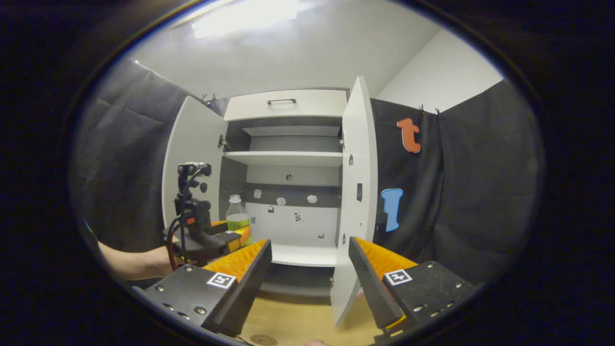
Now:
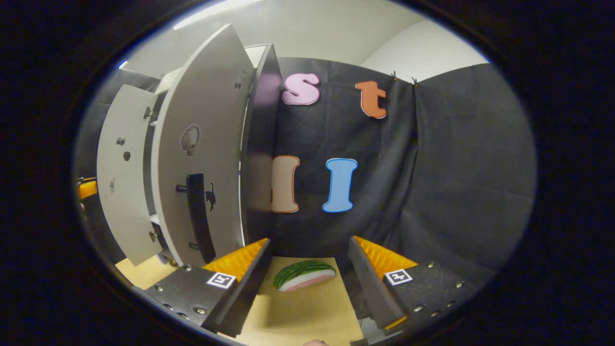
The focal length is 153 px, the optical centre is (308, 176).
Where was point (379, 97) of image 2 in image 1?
[415, 133]
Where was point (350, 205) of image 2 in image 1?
[397, 225]
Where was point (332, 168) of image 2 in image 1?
[385, 197]
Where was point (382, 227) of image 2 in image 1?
[420, 240]
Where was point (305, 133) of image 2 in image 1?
hidden
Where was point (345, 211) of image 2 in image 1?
[393, 230]
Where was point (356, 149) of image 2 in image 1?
[401, 180]
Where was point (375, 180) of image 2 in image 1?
[416, 203]
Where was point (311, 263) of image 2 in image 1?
hidden
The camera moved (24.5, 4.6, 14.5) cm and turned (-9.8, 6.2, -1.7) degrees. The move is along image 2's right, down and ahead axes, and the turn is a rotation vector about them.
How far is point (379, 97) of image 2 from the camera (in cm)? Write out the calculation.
Same point in image 1: (415, 133)
Lens distortion: too large to triangulate
Depth by eye ≈ 68.7 cm
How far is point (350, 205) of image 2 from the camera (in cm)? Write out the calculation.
Same point in image 1: (397, 225)
Lens distortion: too large to triangulate
Depth by eye ≈ 77.7 cm
